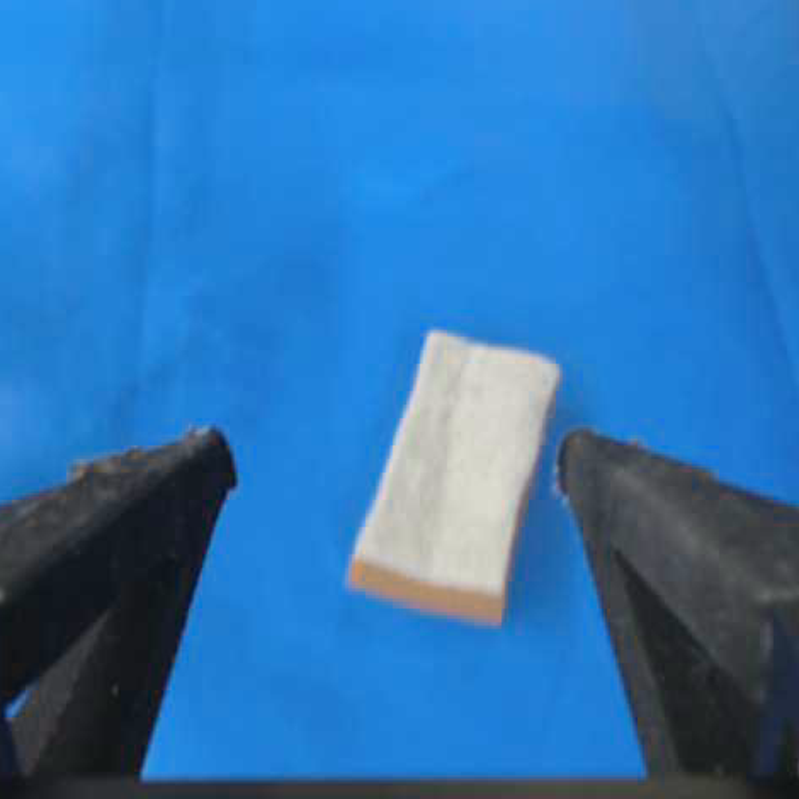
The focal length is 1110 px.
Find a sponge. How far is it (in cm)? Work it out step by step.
Pixel: (458, 473)
Edge pixels: (421, 609), (484, 345)
Span in the image = √((484 − 421)² + (609 − 345)²) = 271 px
Physical span ≈ 11.1 cm
Depth = focal length × physical span ÷ span in the image = 1110 × 11.1 ÷ 271 = 45.5 cm
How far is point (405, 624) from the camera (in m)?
0.41
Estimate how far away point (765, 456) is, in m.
0.45
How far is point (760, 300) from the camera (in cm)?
49.6
